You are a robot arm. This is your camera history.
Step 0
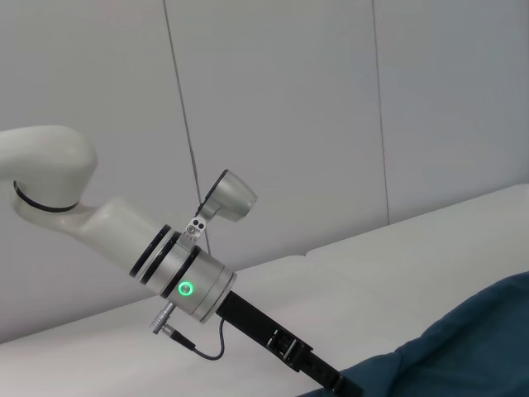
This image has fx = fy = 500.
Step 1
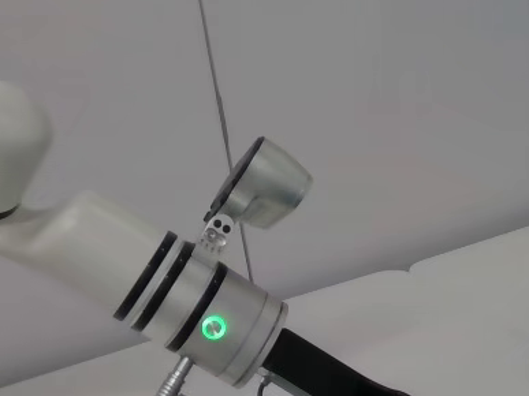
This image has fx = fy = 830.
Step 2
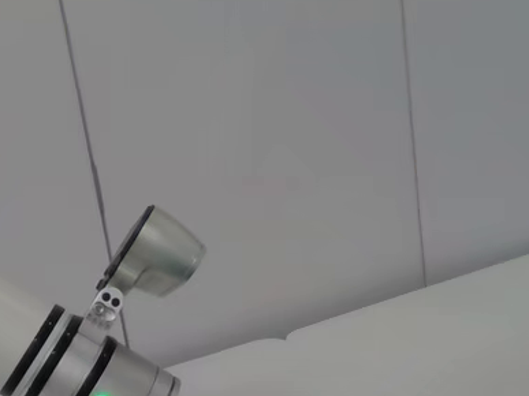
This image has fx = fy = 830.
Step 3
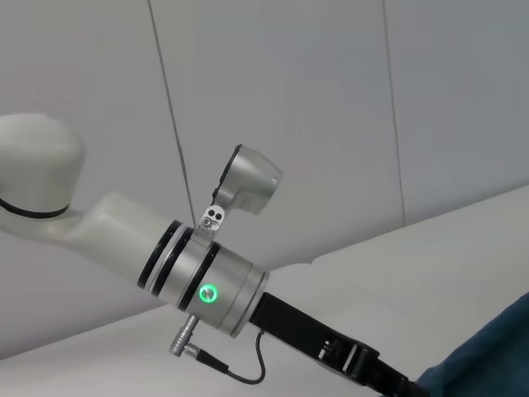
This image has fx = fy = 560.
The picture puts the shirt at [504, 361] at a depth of 563 millimeters.
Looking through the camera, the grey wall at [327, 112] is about 930 millimeters away.
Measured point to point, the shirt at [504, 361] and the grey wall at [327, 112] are 495 millimeters apart.
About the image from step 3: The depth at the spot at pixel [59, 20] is 748 millimeters.
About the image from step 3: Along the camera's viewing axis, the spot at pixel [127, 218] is 445 millimeters out.
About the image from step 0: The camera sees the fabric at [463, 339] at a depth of 583 millimeters.
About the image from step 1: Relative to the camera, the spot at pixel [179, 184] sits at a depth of 857 millimeters.
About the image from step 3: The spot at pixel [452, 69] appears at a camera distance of 1014 millimeters.
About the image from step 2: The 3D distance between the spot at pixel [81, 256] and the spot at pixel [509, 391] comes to 429 millimeters.
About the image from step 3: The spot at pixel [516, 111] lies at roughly 1091 millimeters from the camera.
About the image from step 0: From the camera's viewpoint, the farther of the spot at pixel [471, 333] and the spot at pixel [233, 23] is the spot at pixel [233, 23].
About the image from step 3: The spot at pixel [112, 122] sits 798 millimeters from the camera.
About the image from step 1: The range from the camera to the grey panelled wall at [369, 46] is 888 millimeters.
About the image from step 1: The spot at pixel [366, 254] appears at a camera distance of 942 millimeters.
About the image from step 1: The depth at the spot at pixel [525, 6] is 936 millimeters.
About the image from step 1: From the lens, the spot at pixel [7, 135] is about 451 millimeters away.
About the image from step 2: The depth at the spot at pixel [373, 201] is 994 millimeters.
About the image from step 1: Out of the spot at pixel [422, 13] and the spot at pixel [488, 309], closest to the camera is the spot at pixel [488, 309].
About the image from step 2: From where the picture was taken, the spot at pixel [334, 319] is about 958 millimeters away.
